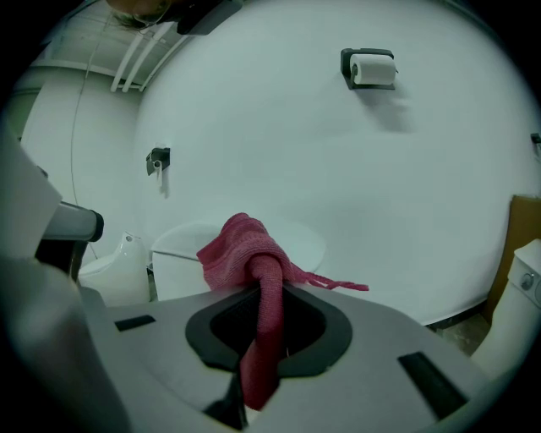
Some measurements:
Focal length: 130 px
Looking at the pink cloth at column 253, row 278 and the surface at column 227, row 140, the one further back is the surface at column 227, row 140.
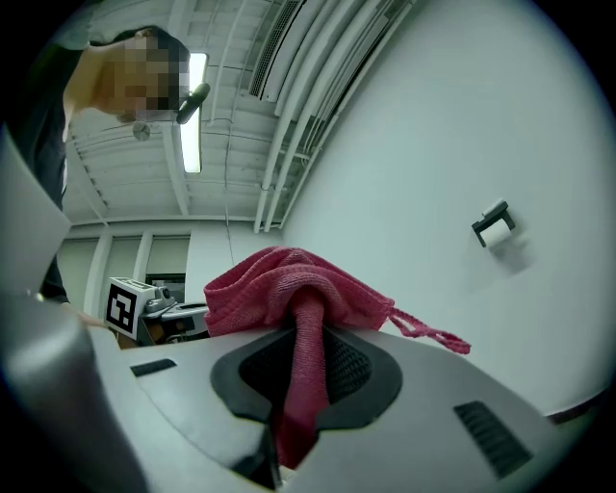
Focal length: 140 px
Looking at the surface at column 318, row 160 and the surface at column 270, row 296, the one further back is the surface at column 318, row 160.
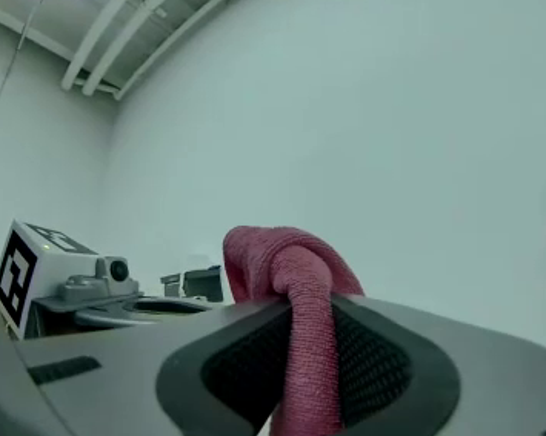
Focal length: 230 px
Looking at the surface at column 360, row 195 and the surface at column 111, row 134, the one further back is the surface at column 111, row 134.
